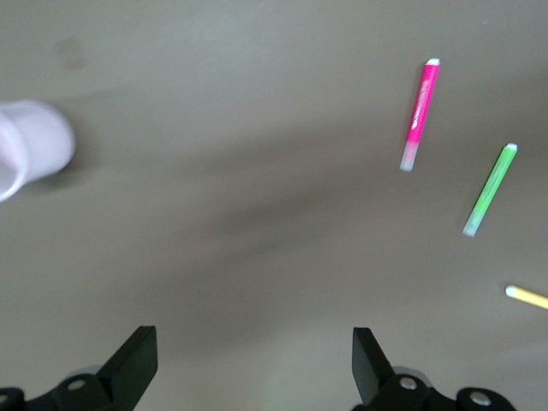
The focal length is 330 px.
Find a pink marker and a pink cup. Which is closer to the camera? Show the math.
Pink marker: pixel (419, 114), depth ≈ 40.4 cm
Pink cup: pixel (30, 145), depth ≈ 30.7 cm
Comparison: 30.7 < 40.4
Closer: pink cup
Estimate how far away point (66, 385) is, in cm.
10.2
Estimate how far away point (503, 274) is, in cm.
51.7
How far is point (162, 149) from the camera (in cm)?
39.2
